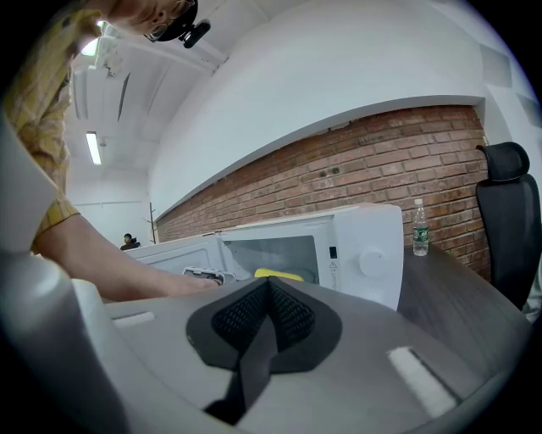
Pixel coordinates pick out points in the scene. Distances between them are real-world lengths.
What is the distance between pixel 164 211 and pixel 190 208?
0.90 metres

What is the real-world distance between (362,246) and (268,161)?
798 millimetres

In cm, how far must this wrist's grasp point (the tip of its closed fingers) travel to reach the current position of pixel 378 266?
15.8

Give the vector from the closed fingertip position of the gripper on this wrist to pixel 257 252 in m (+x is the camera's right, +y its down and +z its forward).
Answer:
(-0.056, 0.116, 0.451)

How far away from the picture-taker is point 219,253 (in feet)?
1.23

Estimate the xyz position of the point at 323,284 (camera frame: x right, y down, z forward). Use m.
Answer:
(0.106, 0.143, 0.232)

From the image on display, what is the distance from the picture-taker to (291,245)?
1.781ft

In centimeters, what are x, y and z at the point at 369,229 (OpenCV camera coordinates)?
(13.7, 2.1, 15.4)

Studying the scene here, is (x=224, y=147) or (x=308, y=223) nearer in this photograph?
(x=308, y=223)

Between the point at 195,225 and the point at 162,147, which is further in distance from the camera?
the point at 162,147

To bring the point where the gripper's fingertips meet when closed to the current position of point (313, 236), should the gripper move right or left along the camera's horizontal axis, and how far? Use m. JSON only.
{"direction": "right", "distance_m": 0.086}

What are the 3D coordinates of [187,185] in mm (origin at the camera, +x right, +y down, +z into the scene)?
(-922, -320, 1234)

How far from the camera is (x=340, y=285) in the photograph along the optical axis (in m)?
0.20

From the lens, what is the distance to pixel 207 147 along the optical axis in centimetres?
98.2

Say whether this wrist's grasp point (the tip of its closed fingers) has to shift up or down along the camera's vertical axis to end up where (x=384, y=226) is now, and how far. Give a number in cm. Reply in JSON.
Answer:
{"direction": "up", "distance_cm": 3.6}

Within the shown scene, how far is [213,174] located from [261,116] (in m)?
0.56

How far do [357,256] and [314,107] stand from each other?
2.281 feet

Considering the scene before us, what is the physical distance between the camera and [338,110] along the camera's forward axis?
0.46 metres

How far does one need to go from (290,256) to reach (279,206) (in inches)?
14.42

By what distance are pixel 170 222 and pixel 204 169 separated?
1.76m

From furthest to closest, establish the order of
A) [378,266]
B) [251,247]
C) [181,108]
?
[181,108] > [251,247] > [378,266]

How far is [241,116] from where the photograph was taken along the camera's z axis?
75.2 centimetres

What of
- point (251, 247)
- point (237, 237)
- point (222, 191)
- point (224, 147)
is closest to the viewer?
point (237, 237)

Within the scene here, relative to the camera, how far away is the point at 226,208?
110.3 centimetres

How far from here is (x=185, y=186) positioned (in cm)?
127.6

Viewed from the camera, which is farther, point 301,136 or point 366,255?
point 301,136

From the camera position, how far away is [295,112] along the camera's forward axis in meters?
0.56
